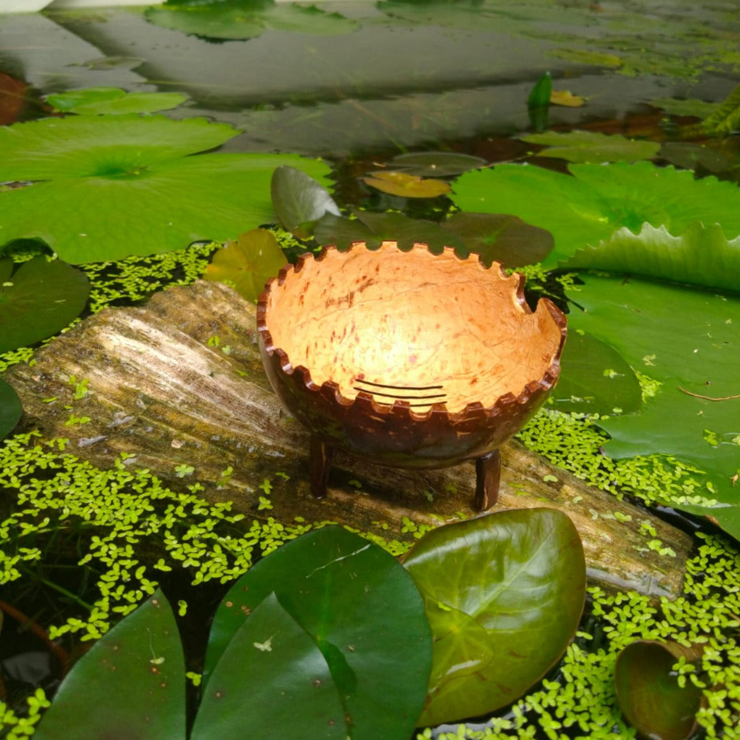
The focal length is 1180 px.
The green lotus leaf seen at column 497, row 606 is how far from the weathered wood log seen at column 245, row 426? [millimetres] ~142 mm
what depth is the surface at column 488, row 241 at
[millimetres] ~646 mm
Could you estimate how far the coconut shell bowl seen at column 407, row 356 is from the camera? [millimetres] ~515 mm
